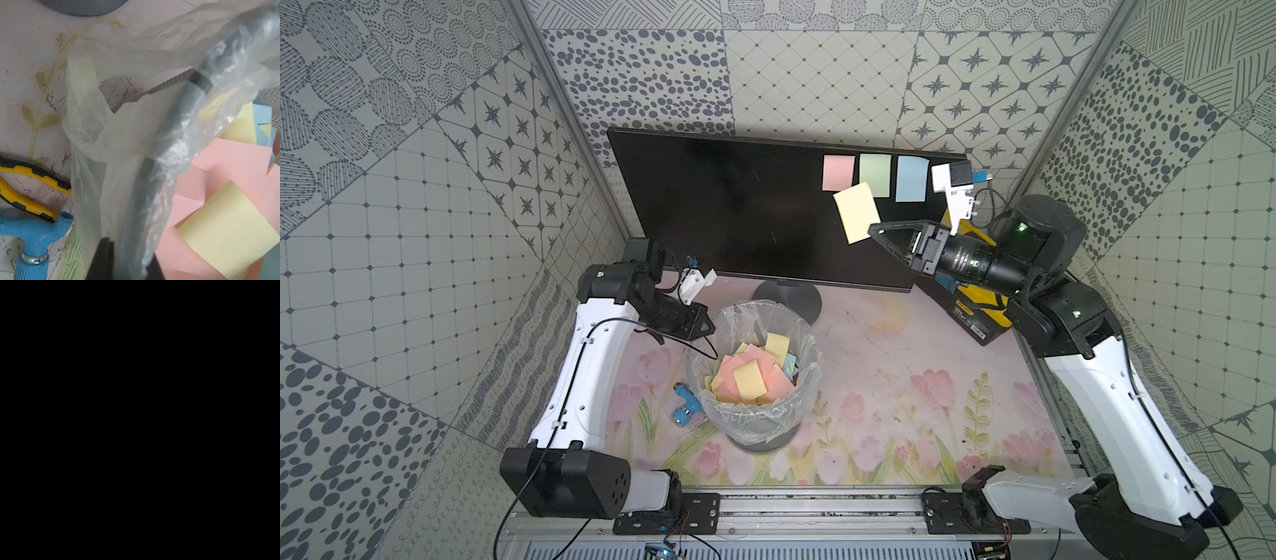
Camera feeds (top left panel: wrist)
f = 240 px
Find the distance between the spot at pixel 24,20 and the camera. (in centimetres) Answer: Close to 28.2 cm.
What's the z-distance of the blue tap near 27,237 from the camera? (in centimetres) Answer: Around 28.8 cm.
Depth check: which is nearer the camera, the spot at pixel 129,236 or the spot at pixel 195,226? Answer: The spot at pixel 129,236 is nearer.
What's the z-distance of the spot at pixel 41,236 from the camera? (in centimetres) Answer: Somewhere near 29.3 cm.
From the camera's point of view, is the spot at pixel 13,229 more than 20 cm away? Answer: yes
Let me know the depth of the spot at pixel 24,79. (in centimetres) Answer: I'd estimate 29.0 cm.
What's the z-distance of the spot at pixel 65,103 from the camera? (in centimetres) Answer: About 31.2 cm from the camera.
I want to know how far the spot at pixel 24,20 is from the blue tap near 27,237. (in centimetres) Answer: ~25.0 cm
